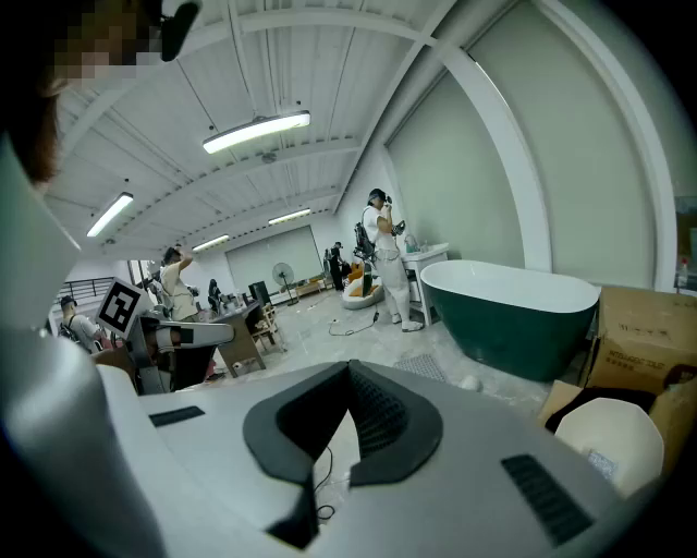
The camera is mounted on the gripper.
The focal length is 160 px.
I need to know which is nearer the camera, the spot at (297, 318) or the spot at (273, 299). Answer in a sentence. The spot at (297, 318) sits closer.
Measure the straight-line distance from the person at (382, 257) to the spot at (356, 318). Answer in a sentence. It's about 3.9 feet.
